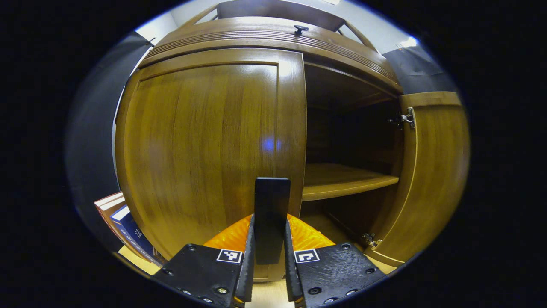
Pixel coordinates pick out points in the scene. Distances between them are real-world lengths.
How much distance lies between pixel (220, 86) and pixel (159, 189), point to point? 15.7 cm
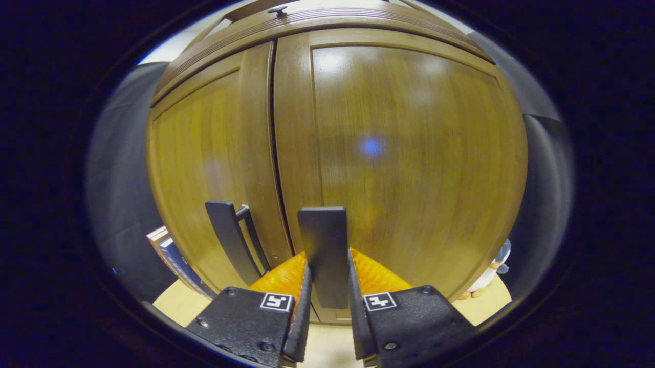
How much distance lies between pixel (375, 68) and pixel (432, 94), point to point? 5.1 cm
